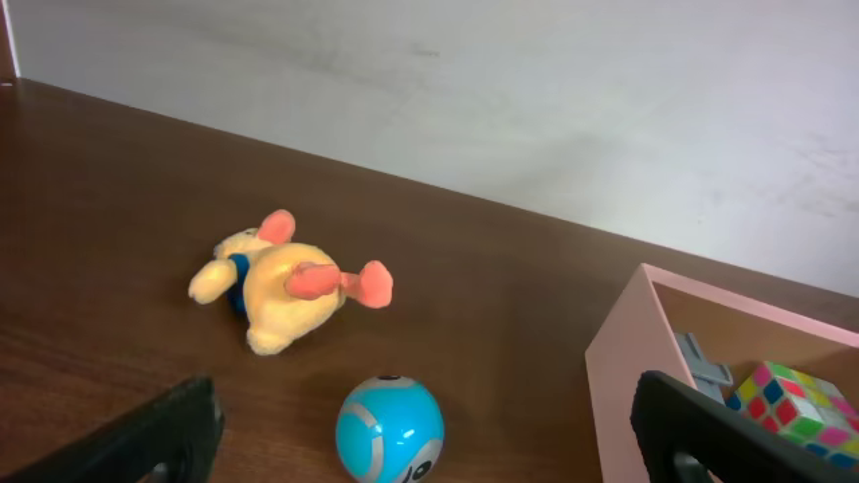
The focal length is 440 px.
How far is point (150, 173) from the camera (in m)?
0.453
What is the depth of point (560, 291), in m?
0.467
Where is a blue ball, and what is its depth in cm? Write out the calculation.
Position in the image: (389, 420)
Edges: (336, 429), (443, 429)
Size in pixels = 443 - 336 = 107 px
True size ≈ 5.6 cm
Depth = focal length × true size / size in pixels = 440 × 5.6 / 107 = 23.0 cm
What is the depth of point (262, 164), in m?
0.536
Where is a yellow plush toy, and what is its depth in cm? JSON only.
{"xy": [285, 283], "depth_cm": 25.5}
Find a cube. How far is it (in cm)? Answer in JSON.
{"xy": [795, 403], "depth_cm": 31.0}
